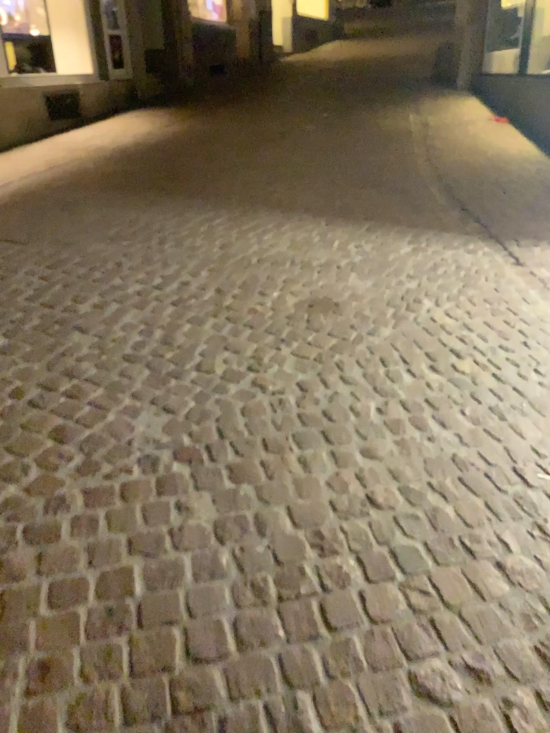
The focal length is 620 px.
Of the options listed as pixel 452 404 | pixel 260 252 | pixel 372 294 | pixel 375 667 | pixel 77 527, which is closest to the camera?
pixel 375 667

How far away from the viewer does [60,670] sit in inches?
50.9

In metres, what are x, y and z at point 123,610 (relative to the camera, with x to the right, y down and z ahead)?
(-0.35, 0.58, 1.42)

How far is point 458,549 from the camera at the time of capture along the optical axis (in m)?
1.65

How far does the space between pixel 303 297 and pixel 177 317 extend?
2.11 feet

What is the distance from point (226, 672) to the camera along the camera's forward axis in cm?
132

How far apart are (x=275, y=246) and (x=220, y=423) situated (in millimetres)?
1808

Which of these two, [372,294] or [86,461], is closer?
[86,461]

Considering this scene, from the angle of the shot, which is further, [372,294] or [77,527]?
[372,294]

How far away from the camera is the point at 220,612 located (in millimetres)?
1438

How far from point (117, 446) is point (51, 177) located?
12.3 ft

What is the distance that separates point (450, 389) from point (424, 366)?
0.18 metres

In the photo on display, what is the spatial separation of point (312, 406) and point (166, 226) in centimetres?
212

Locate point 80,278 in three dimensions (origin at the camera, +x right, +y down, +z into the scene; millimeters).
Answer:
(-979, -409, 3111)

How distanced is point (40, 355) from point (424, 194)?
334 cm

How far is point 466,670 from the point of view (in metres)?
1.35

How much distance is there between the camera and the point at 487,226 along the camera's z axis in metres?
4.13

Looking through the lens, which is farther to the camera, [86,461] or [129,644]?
[86,461]

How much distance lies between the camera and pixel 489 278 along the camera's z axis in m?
3.35

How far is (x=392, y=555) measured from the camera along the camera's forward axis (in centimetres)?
162

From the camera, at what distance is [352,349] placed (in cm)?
256

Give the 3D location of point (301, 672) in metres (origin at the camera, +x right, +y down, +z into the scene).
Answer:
(0.06, 0.68, 1.32)

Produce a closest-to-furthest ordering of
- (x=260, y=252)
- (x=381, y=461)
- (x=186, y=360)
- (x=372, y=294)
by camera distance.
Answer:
(x=381, y=461)
(x=186, y=360)
(x=372, y=294)
(x=260, y=252)
